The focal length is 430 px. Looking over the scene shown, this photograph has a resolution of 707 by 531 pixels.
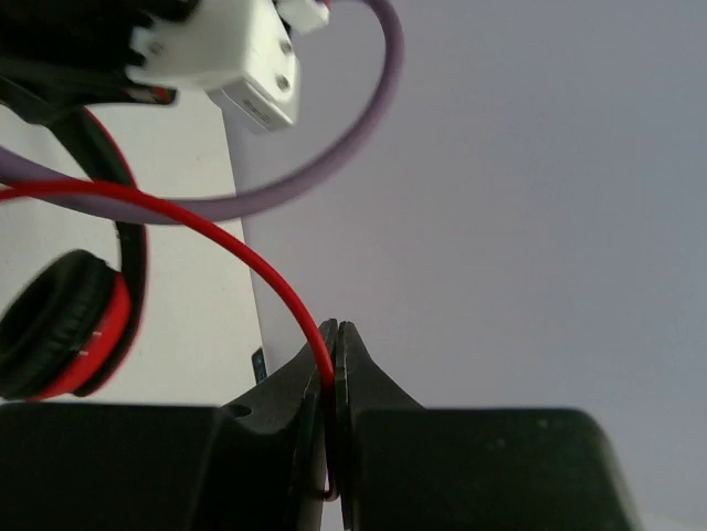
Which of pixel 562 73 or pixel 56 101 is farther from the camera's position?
pixel 562 73

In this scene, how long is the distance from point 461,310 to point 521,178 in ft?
0.655

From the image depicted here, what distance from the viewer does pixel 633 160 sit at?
471mm

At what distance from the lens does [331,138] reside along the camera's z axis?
0.588 metres

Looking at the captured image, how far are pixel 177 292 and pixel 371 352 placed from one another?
0.313m

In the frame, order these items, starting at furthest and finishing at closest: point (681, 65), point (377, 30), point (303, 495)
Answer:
point (377, 30)
point (681, 65)
point (303, 495)

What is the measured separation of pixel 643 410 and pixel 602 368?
8.0 cm

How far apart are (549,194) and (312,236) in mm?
333

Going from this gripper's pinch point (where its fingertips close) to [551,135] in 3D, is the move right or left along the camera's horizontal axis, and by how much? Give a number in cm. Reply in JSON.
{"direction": "right", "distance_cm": 23.2}

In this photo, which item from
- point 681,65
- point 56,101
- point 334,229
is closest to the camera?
point 56,101

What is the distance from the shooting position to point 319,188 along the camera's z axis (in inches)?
24.55

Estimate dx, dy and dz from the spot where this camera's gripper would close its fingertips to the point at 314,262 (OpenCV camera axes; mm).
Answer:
(-55, -31, 527)

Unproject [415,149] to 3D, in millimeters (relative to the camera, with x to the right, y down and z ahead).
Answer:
(79, -156, 553)

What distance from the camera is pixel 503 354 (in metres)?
0.619

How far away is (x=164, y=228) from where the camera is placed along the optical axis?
0.536 m

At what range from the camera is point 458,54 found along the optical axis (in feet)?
1.615

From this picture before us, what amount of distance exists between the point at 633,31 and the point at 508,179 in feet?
0.607

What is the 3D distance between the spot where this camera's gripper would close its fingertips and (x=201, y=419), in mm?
116

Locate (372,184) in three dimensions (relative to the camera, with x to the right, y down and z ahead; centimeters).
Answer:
(2.6, -12.0, 59.3)

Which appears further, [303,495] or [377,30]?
[377,30]

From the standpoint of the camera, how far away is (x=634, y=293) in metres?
0.522

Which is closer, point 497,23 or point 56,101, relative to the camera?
point 56,101

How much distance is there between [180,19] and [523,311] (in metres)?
0.524

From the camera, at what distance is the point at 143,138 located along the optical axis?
496 mm

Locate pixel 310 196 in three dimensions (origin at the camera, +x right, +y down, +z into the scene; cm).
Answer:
(-6.3, -11.1, 63.4)

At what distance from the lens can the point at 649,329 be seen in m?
0.531

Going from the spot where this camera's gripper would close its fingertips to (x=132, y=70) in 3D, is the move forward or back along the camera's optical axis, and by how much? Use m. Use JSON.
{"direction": "forward", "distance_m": 0.035}
